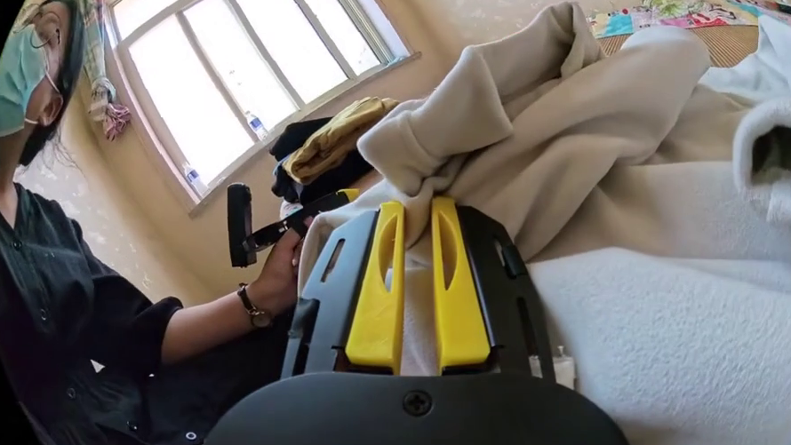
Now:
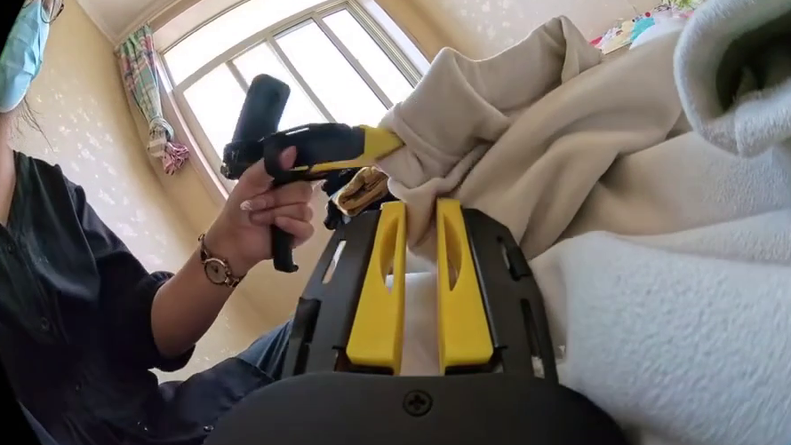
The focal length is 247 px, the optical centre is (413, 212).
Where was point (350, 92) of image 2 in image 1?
[305, 50]
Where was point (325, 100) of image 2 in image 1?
[278, 58]
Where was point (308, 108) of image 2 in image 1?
[260, 66]
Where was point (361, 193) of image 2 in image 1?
[315, 159]
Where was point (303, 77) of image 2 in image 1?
[256, 32]
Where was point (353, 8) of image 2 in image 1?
out of view
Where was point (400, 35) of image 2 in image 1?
out of view
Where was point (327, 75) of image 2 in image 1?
[282, 29]
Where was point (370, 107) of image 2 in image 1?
[325, 67]
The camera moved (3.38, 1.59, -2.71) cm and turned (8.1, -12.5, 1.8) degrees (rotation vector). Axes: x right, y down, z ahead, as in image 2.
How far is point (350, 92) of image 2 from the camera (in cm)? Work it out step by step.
Same point in image 1: (305, 50)
Lens distortion: too large to triangulate
Depth ≈ 211.4 cm
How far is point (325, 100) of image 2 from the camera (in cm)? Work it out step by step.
Same point in image 1: (278, 58)
Lens distortion: too large to triangulate
Depth ≈ 202.0 cm
